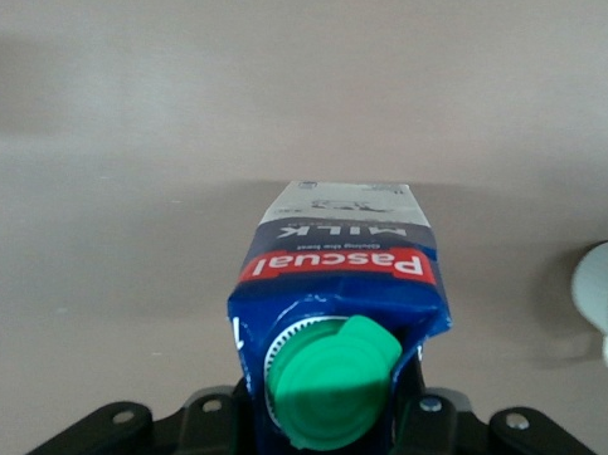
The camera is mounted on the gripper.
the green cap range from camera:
12 cm.
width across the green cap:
3 cm.
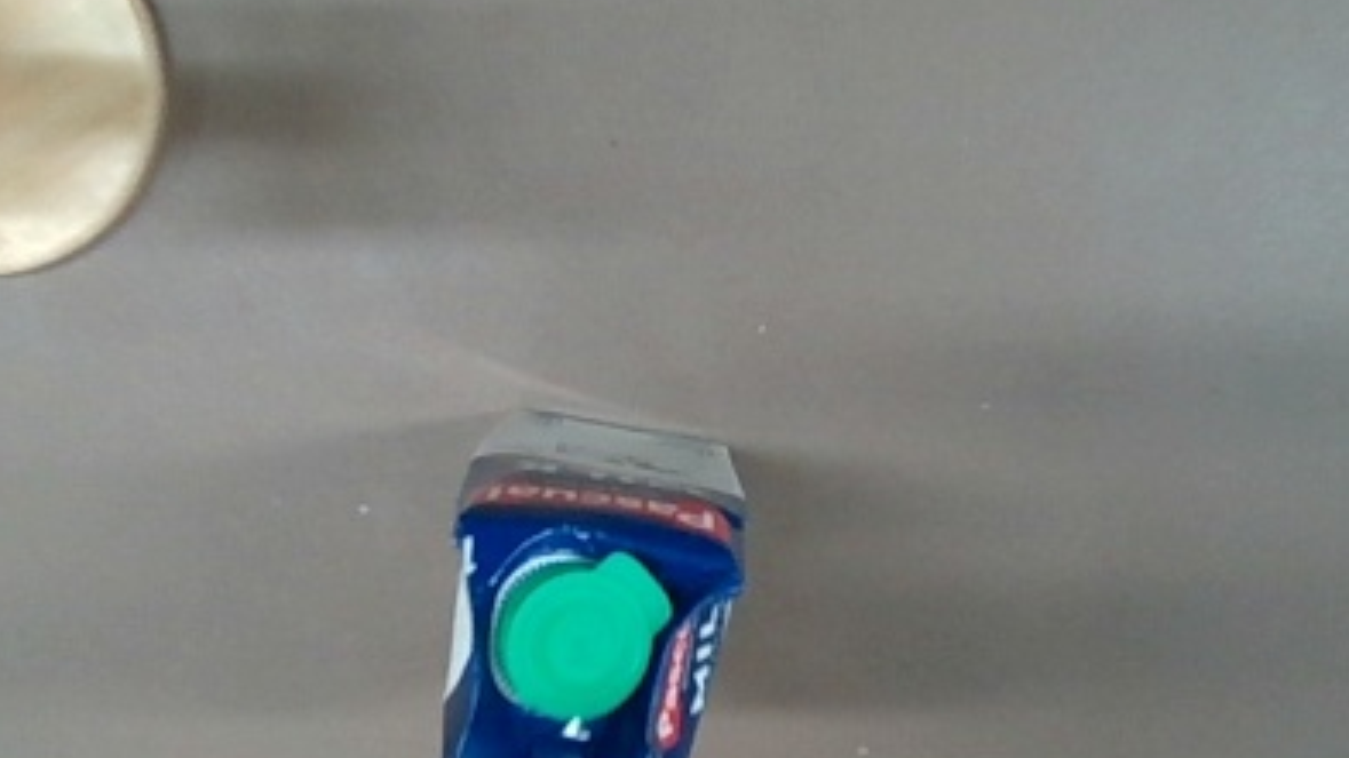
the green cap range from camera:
26 cm.
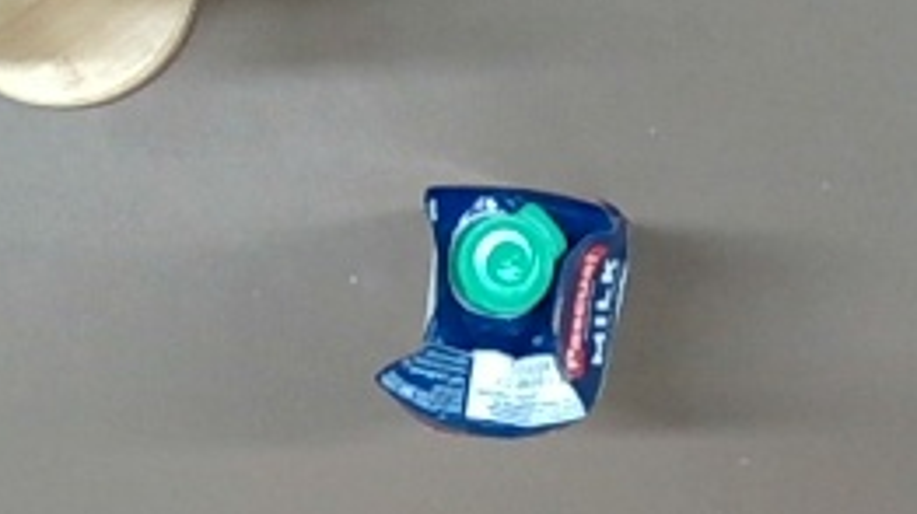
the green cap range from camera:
42 cm.
